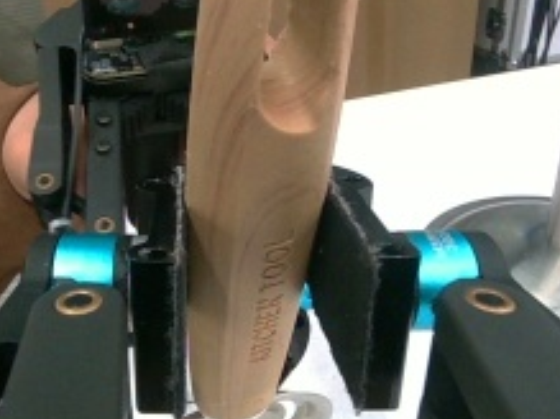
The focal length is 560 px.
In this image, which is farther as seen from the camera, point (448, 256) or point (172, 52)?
point (172, 52)

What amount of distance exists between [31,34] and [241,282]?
262.9cm

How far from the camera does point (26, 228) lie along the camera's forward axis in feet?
0.798

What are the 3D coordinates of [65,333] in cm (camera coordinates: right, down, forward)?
(-2.3, 1.4, 5.8)

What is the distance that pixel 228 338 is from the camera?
0.096 meters

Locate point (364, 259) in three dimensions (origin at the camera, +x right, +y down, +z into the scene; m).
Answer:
(0.011, 0.007, 0.078)

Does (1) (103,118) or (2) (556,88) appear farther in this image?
(2) (556,88)

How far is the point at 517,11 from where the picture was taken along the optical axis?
2018 mm

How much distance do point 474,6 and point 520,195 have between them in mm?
1778

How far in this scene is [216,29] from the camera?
0.070 meters

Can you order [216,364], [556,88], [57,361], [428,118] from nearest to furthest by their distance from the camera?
[57,361] < [216,364] < [428,118] < [556,88]

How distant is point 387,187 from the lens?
1.421ft

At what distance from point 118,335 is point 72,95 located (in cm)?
12.9

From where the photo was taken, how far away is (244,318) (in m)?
0.094

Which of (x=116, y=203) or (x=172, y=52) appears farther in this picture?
(x=172, y=52)

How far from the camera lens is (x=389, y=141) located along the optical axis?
49.7cm

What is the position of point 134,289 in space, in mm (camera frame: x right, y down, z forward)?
(-19, 11, 72)

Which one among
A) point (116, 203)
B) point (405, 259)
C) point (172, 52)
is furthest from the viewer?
point (172, 52)

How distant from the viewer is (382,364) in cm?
8.0

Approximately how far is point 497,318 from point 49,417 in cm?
5.1

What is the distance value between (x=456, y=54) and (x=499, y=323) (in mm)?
2133

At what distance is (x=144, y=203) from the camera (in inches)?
8.38

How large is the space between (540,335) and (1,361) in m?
0.063
